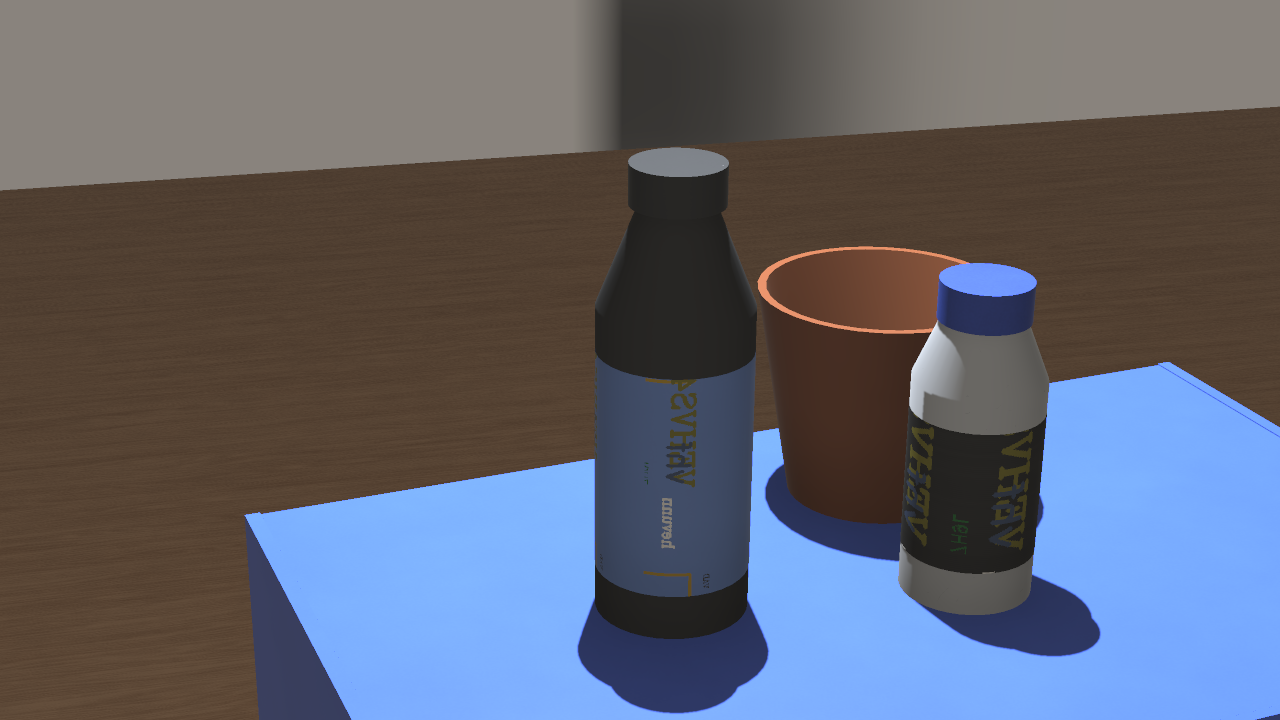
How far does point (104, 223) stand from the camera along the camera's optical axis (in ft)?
16.719

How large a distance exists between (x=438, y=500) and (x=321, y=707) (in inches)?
4.49

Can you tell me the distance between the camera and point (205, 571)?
3.436 meters

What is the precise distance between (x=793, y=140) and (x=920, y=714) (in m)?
5.280

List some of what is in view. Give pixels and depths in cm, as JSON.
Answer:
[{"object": "bottle", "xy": [975, 446], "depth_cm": 64.0}]

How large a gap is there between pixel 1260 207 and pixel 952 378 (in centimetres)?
491.3

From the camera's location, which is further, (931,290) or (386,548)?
(931,290)

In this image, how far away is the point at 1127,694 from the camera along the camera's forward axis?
2.029 ft

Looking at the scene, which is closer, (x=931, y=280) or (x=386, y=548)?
(x=386, y=548)

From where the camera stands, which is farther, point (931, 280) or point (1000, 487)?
point (931, 280)

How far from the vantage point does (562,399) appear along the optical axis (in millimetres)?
4114

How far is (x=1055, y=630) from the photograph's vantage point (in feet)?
2.144

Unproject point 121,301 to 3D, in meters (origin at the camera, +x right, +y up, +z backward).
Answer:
(-1.155, 0.130, -4.598)

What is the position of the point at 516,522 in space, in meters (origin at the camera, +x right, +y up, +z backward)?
(-0.043, -0.057, -0.720)

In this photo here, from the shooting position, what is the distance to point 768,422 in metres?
4.020

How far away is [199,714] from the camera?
9.938 ft

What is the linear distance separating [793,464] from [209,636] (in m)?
2.642

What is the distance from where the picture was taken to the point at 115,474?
3777 millimetres
